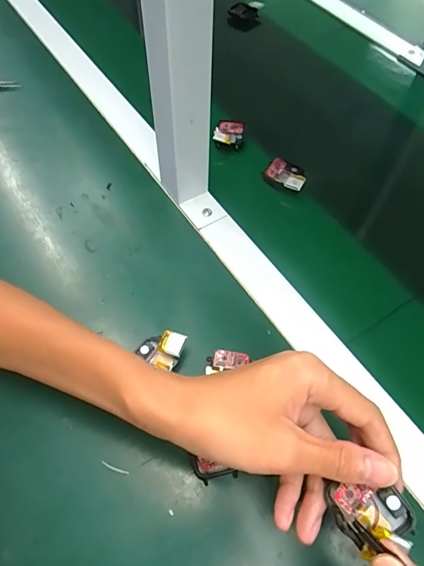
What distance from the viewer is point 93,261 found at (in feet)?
1.326

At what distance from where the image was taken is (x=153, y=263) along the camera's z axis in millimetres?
401

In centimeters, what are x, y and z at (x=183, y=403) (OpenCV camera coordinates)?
(-1.6, 6.8, 22.5)

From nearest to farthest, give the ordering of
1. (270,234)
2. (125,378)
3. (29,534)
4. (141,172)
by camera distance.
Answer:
(125,378) → (29,534) → (141,172) → (270,234)

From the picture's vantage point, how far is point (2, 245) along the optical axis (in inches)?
16.12

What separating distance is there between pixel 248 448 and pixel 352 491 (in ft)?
0.225

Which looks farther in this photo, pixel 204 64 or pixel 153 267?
pixel 153 267

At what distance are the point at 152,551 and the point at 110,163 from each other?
0.382 meters

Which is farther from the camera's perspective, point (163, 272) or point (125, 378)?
point (163, 272)

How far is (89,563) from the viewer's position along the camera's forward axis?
27.6 cm

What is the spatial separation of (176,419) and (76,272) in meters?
0.226

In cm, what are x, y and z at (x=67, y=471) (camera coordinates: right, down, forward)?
(-11.0, 14.3, 30.4)

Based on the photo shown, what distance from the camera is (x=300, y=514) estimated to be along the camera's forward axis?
0.238m

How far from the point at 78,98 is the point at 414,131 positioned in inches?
20.18

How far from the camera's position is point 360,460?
225 mm

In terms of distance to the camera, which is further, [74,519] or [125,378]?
[74,519]

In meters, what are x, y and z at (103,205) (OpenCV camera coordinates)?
(-0.120, -0.085, 0.442)

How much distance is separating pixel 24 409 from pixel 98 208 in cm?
21.9

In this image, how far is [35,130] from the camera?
501 millimetres

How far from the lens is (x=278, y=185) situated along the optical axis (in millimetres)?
465

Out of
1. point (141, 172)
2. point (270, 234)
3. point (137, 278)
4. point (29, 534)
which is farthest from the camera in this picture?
point (270, 234)

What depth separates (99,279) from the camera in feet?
1.285

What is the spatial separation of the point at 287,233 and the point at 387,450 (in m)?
0.330
